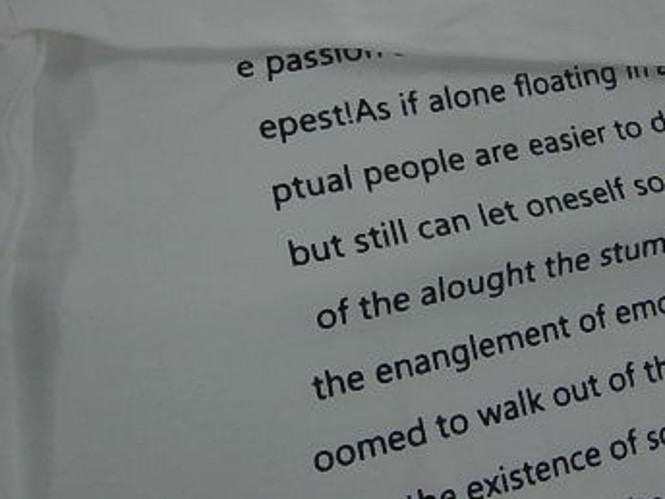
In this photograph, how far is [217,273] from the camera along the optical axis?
297 mm

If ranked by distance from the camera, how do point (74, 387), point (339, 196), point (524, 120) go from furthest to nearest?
point (524, 120) → point (339, 196) → point (74, 387)

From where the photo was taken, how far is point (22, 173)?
28.3 cm

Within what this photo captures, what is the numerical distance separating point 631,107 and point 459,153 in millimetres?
73

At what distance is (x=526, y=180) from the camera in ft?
1.076

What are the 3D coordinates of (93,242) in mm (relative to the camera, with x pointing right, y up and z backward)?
(-77, 2, -287)

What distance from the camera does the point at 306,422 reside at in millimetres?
301

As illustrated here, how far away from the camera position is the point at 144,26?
297mm

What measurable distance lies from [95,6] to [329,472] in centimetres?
17.2

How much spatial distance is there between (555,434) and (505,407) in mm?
21

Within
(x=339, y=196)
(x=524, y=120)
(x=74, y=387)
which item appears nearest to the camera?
(x=74, y=387)

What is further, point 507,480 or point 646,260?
point 646,260

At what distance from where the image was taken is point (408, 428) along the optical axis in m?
0.310

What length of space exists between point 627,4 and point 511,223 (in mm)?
102

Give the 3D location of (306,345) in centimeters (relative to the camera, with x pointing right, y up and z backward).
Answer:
(-0.9, -3.2, -30.2)

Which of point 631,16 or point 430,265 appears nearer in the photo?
point 430,265

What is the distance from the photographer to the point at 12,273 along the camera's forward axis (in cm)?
28.0

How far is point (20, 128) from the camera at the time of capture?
28.4 cm

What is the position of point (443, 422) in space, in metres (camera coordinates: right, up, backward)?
(0.038, -0.058, -0.313)

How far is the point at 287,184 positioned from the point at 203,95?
0.136 ft

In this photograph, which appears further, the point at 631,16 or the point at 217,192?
the point at 631,16

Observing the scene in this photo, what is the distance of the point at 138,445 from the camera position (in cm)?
28.6
